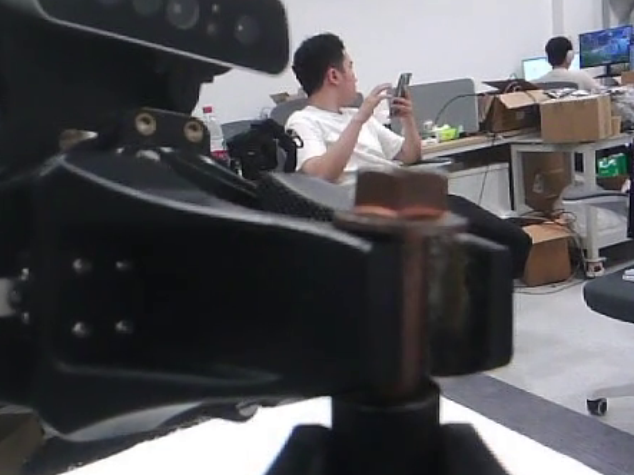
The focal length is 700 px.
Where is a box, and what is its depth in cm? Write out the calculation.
Pixel: (577, 119)
Opposite edges: (541, 123), (613, 116)
Size in the image = sqrt((613 - 541)**2 + (123 - 116)**2) = 72 px
Actual size ~ 32.7 cm
Depth = focal length * actual size / size in the image = 700 * 32.7 / 72 = 317.9 cm
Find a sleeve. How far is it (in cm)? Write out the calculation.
Pixel: (314, 148)
Opposite edges: (301, 116), (311, 157)
Size in the image = sqrt((311 - 301)**2 + (157 - 116)**2) = 42 px
Actual size ~ 15.7 cm
Depth = focal length * actual size / size in the image = 700 * 15.7 / 42 = 261.7 cm
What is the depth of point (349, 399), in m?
0.11
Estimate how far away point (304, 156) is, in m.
2.45
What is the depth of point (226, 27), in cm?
19.0
